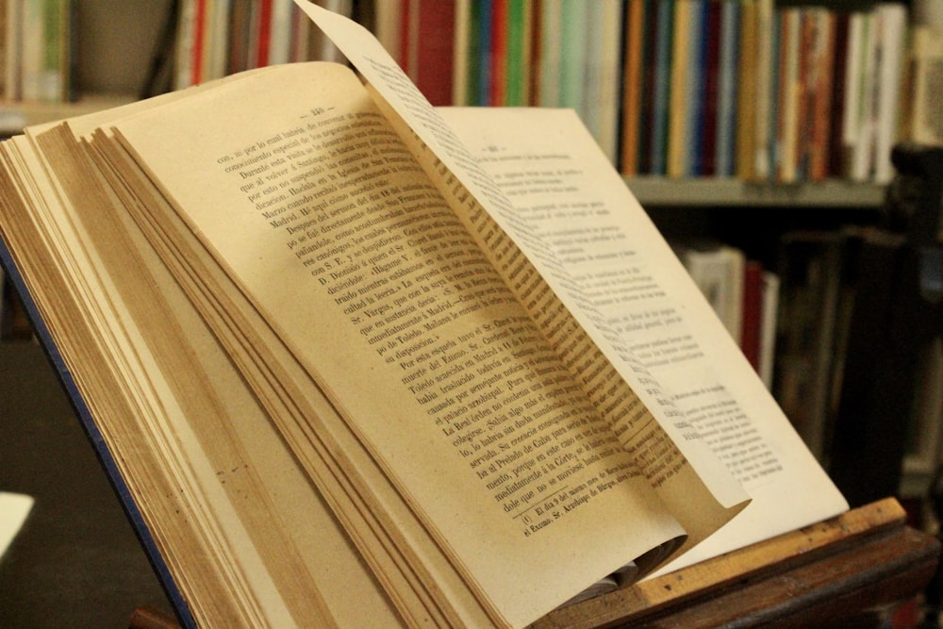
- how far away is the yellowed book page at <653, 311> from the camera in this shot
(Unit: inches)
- I'd estimate 22.7 in.
